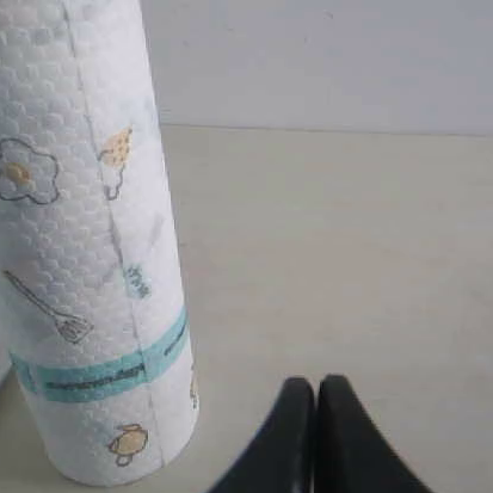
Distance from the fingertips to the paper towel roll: 14.1cm.
